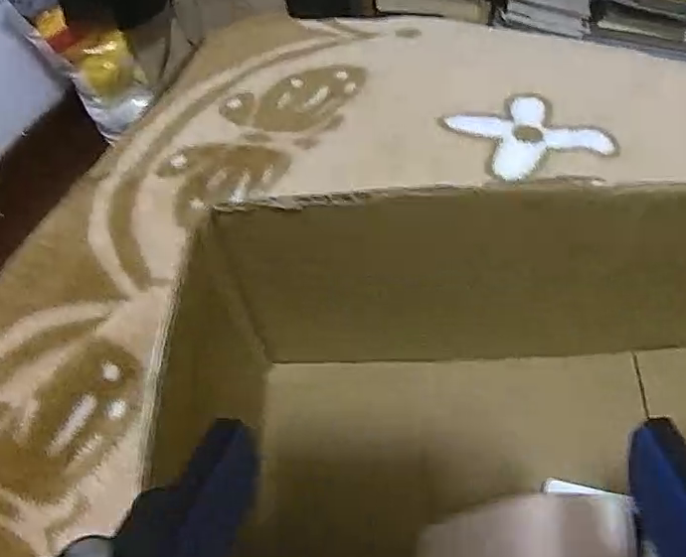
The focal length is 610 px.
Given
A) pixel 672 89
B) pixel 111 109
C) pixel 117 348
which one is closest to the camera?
pixel 117 348

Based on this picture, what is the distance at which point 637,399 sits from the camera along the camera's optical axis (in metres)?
0.25

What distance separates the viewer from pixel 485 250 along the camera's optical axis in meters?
0.20

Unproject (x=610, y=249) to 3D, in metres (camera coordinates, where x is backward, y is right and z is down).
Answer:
(-0.201, 0.093, -0.010)

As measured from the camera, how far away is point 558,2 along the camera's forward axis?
0.97 metres

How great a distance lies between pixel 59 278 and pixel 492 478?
0.28m

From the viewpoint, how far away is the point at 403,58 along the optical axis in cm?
46.3

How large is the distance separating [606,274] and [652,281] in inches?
0.85

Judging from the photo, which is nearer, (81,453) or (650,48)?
(81,453)

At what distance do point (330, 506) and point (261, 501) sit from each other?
29 millimetres

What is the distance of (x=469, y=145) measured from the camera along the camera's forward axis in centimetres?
37.0

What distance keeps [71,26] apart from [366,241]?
3.192 feet

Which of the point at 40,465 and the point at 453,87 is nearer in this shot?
the point at 40,465

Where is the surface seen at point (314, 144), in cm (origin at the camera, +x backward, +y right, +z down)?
(-39.6, -2.0, -8.7)

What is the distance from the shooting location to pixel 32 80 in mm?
1084

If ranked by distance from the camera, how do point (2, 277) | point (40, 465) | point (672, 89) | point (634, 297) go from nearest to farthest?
point (634, 297)
point (40, 465)
point (2, 277)
point (672, 89)

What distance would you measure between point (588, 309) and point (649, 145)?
0.20 meters

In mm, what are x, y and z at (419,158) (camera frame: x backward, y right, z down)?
(-367, 45, -73)

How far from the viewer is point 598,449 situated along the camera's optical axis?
23.7cm

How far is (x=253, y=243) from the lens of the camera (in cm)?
20.3

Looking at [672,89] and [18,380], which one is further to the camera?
[672,89]

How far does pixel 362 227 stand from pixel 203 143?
0.27 m

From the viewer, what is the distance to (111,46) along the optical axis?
988 millimetres
